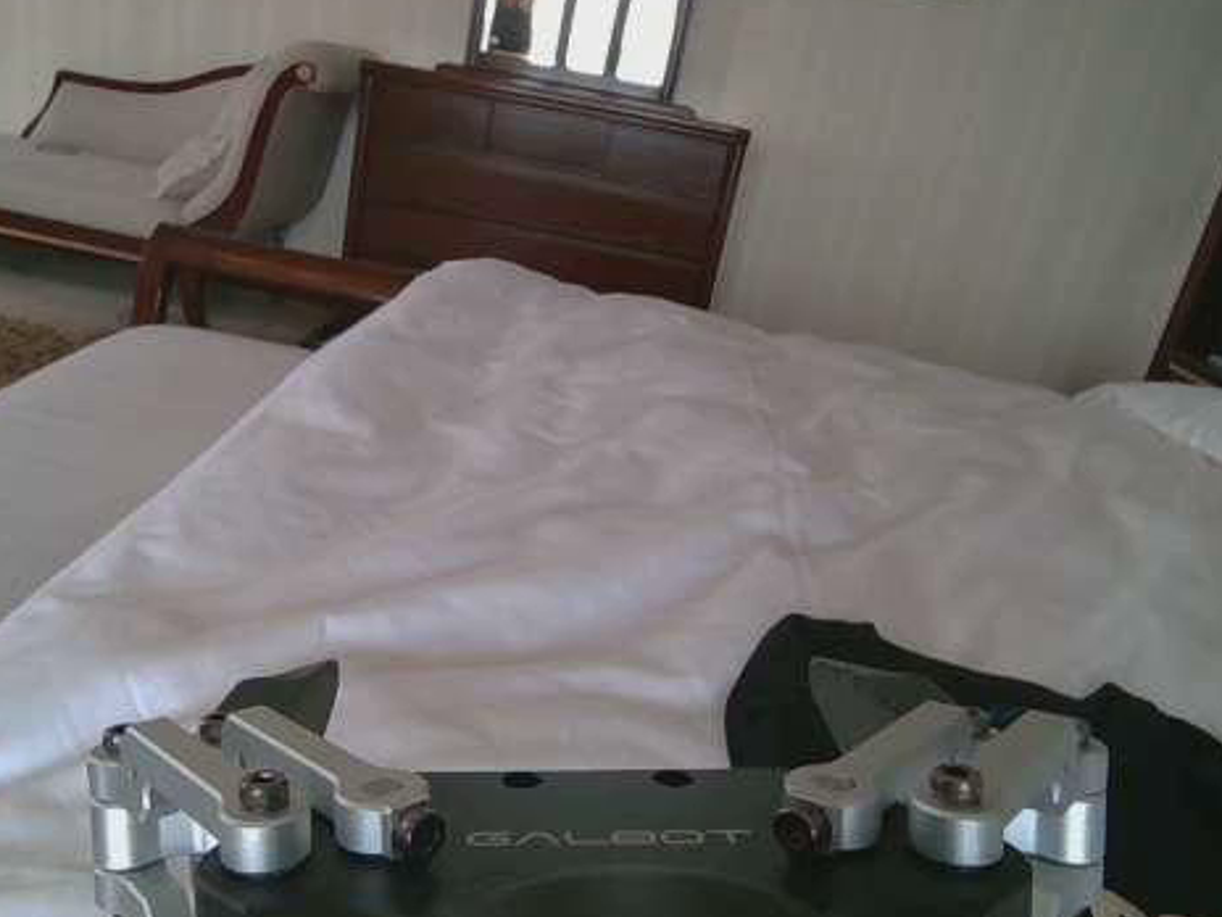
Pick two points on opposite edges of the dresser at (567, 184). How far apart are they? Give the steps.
Physical size ~ 113.4 cm
Endpoints: (358, 156), (731, 206)
Apparent size = sqrt((731 - 358)**2 + (206 - 156)**2) = 376 px
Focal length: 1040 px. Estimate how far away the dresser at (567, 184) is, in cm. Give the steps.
Depth = focal length * physical size / apparent size = 1040 * 113.4 / 376 = 313.7 cm
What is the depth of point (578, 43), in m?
3.41
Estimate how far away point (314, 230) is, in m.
3.67
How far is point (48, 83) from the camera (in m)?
3.65
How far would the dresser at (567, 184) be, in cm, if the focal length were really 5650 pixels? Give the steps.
Depth = focal length * physical size / apparent size = 5650 * 113.4 / 376 = 1704.0 cm
